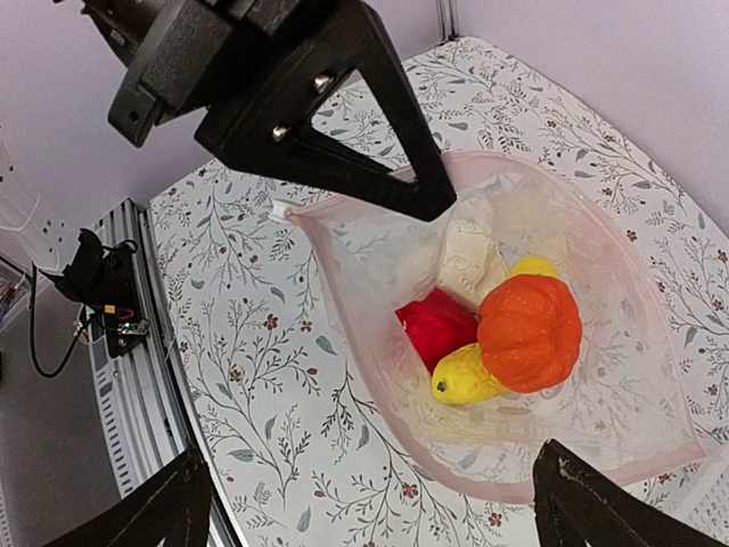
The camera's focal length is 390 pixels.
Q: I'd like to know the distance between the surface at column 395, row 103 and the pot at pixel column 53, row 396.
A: I'd need a view that shows the pot, and this one doesn't.
